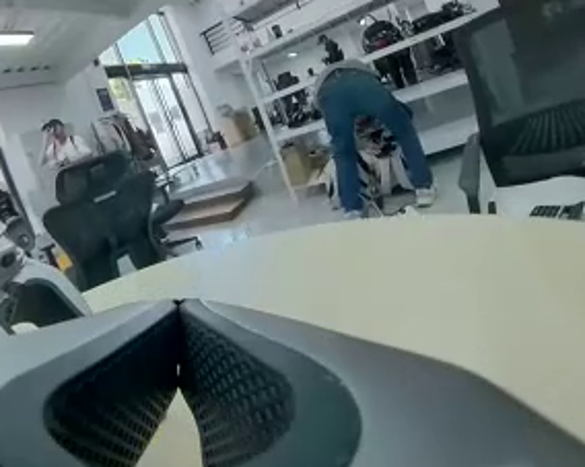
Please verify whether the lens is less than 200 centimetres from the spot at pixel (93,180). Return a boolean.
True

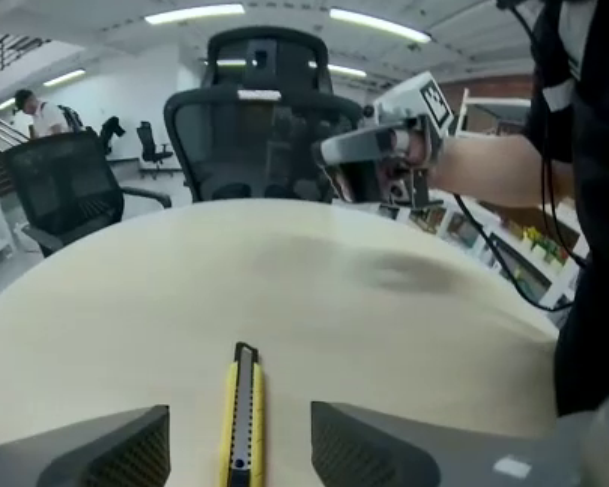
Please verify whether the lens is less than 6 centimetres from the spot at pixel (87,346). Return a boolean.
False

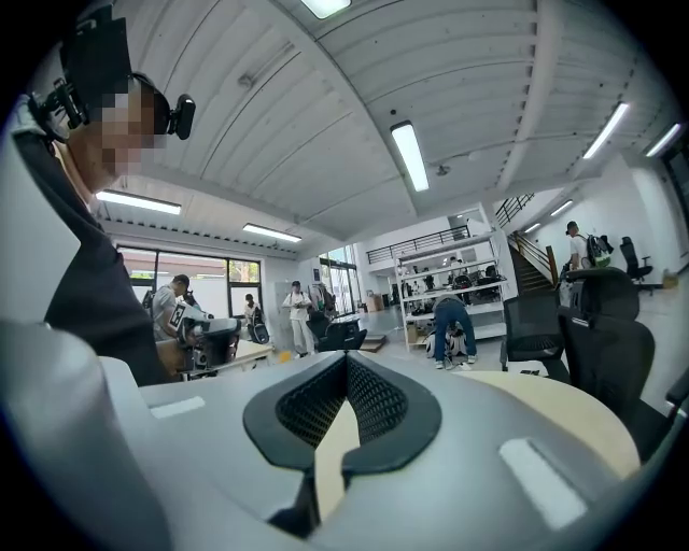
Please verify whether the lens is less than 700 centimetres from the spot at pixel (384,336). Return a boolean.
True

